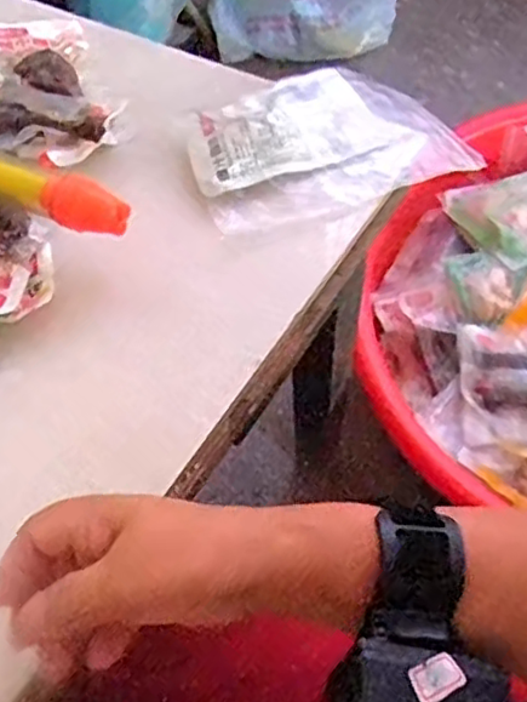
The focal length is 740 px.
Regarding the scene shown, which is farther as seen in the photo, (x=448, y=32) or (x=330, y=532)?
(x=448, y=32)

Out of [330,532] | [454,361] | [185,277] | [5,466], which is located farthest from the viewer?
[454,361]

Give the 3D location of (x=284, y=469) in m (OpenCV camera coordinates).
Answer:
(0.025, 0.144, 0.909)

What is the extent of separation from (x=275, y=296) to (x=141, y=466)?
0.435 feet

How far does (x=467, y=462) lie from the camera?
2.367 ft

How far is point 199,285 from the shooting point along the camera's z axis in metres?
0.474

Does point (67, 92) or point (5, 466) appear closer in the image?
point (5, 466)

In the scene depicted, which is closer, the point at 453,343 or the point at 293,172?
the point at 293,172

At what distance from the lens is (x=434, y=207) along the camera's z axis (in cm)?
94.0

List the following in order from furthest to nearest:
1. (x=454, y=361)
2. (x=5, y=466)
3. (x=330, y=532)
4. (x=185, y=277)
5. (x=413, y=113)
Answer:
(x=454, y=361) → (x=413, y=113) → (x=185, y=277) → (x=5, y=466) → (x=330, y=532)

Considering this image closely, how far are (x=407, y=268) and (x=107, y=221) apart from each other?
520 millimetres

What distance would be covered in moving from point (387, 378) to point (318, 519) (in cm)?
43.6

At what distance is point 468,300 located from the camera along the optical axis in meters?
0.790

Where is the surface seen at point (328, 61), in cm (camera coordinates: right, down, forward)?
(10.9, -48.6, 124.5)

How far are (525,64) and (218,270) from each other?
40.00 inches

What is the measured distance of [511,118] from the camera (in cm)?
93.8

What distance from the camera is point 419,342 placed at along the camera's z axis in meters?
0.804

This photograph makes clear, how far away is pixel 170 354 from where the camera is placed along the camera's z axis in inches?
17.87

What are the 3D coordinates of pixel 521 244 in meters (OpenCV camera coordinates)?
(0.280, -0.116, 0.818)

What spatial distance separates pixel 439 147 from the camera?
523 mm

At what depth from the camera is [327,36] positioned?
1.212m

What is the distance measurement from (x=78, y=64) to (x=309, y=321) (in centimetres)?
29.3

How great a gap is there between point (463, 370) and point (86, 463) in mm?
456
